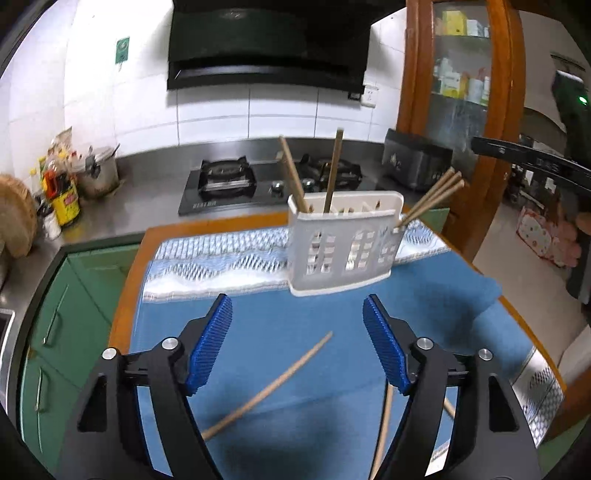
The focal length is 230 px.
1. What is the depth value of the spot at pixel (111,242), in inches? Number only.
19.3
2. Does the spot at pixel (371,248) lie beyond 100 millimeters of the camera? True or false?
True.
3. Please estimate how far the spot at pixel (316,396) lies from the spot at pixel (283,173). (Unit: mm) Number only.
825
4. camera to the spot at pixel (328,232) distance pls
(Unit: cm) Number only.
29.3
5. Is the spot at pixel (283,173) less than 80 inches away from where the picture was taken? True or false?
True.
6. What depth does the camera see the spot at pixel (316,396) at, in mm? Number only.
217
